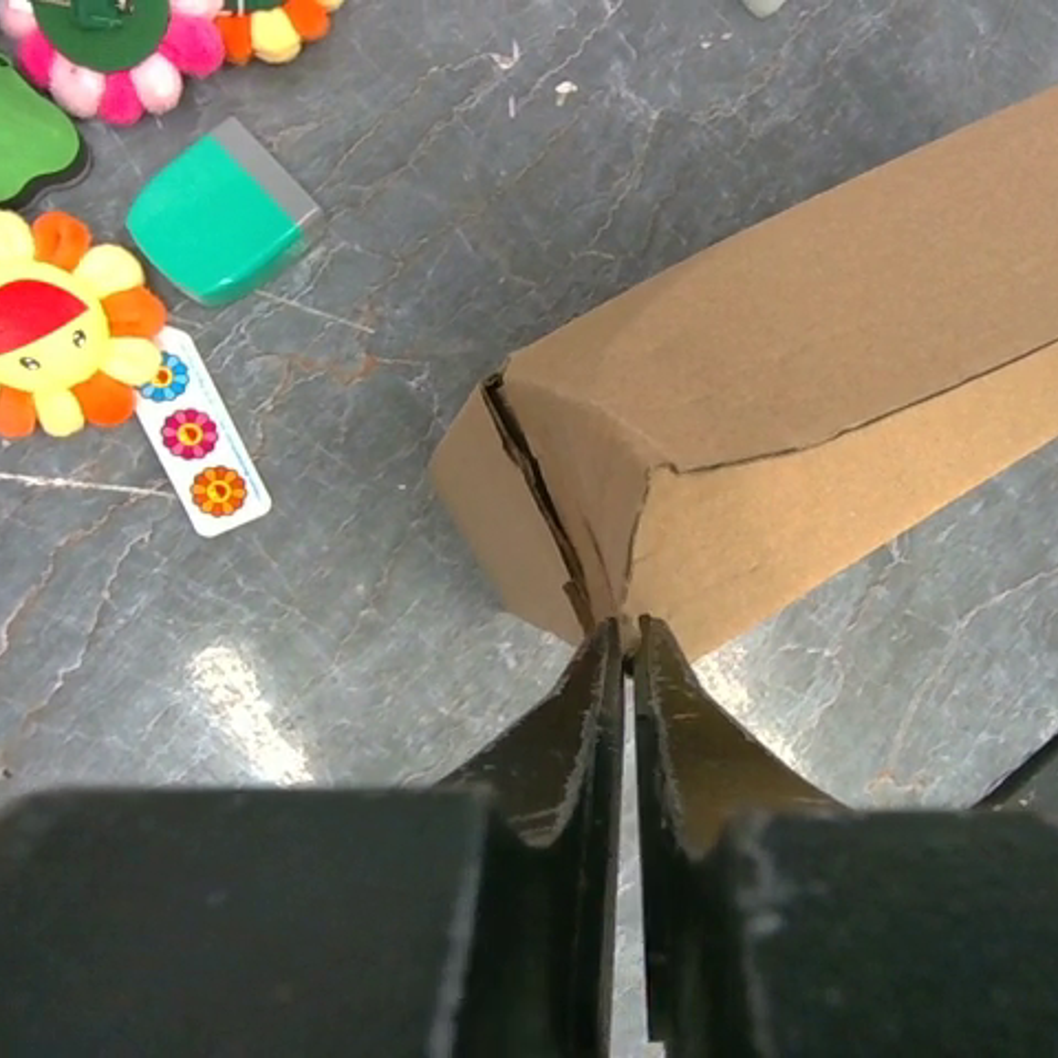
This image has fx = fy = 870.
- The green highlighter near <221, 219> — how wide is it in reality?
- It's about 5.2 centimetres across.
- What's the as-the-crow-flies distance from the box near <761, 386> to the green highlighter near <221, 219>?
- About 22.6 centimetres apart.
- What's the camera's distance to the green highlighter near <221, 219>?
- Maybe 27.9 centimetres.
